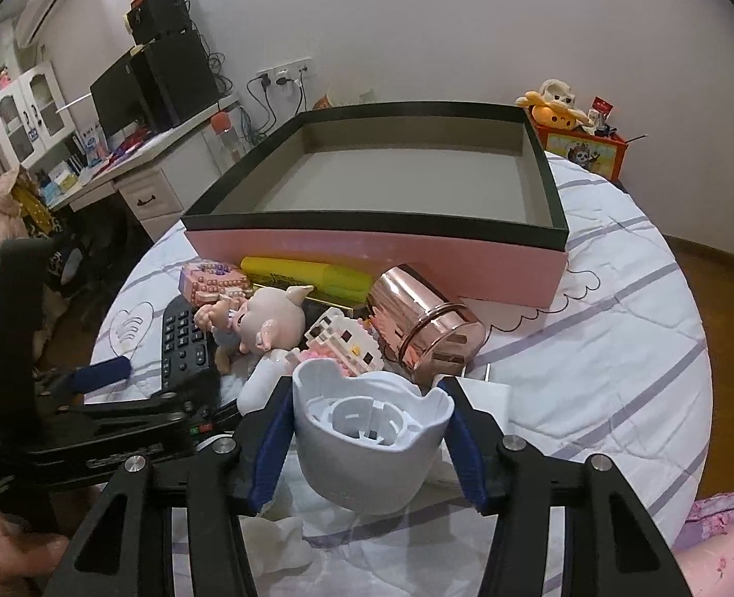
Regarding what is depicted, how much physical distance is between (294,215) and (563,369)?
184mm

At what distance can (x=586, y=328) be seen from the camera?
0.529ft

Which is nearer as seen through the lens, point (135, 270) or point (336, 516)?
point (336, 516)

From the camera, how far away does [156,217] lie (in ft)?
3.179

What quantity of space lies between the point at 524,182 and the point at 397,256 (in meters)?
0.175

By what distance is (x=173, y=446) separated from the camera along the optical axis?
0.355 feet

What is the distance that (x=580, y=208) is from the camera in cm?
23.1

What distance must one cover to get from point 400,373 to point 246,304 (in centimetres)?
9.5

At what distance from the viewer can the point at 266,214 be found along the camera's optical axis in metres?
0.197

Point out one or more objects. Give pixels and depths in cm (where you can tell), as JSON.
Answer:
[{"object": "yellow marker", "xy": [311, 274], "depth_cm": 20.6}, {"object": "rose-gold cup", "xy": [423, 328], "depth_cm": 14.3}, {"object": "white block", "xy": [485, 395], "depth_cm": 13.3}, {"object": "empty pink box", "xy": [372, 256], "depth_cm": 19.3}, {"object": "white plastic shell", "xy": [370, 441]}, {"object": "toy box", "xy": [582, 143], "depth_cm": 71.5}]

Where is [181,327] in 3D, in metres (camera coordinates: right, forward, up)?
(-0.137, 0.205, -0.021)

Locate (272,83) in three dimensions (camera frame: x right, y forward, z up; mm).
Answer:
(-379, 1019, 865)

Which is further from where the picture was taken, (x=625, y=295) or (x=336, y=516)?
(x=625, y=295)

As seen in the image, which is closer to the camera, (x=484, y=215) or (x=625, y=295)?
(x=625, y=295)

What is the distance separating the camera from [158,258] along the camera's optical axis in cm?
29.7

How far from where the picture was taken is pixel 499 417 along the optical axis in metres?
0.125

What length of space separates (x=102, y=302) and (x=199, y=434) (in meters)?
1.888

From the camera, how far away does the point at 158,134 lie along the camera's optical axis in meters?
0.895
